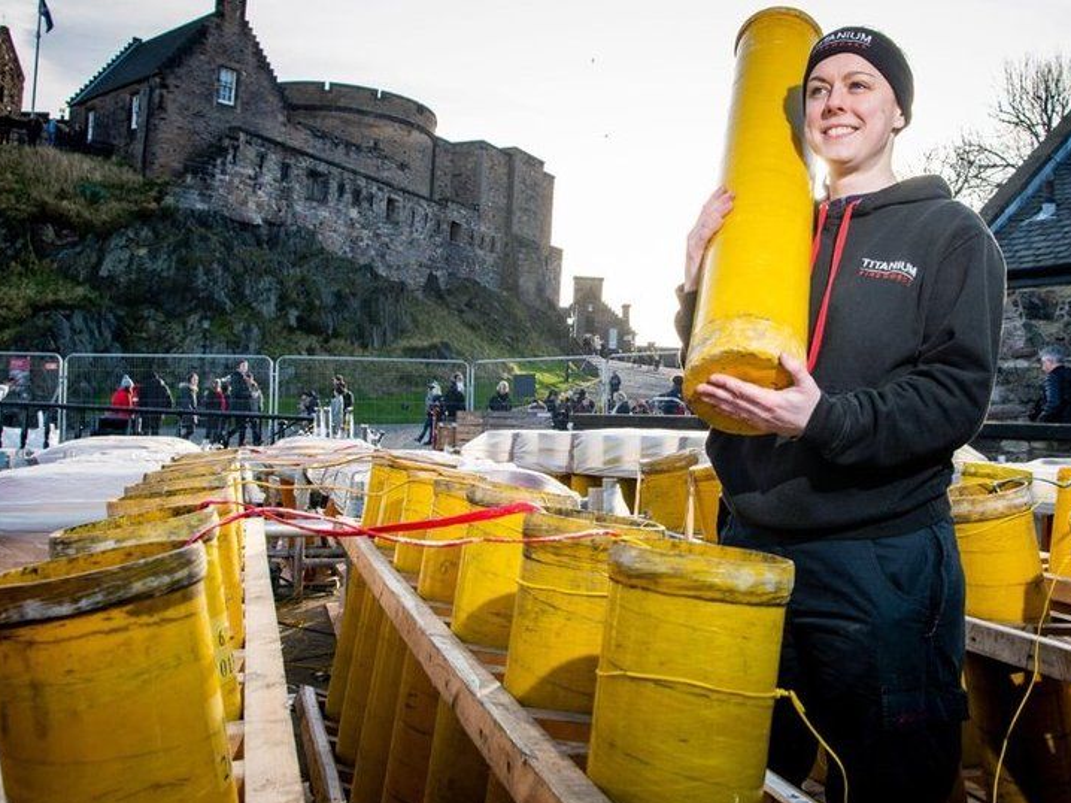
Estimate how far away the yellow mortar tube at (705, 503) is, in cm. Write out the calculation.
Edges: (704, 464), (707, 540)
True span ≈ 36.9 cm
Span in pixels = √((707 - 704)² + (540 - 464)²) = 76 px
Focal length ≈ 870 px
Depth = focal length · true span / span in pixels = 870 · 36.9 / 76 = 422.4 cm
